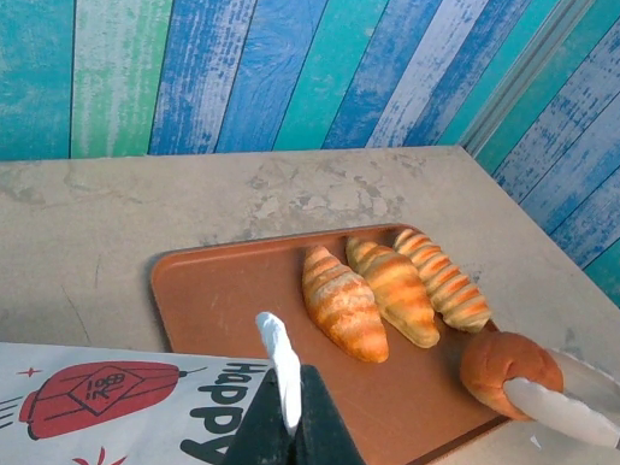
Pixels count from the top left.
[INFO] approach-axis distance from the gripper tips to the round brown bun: 27.8 centimetres
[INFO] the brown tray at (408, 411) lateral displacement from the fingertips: right 11.4 centimetres
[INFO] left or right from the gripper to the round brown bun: right
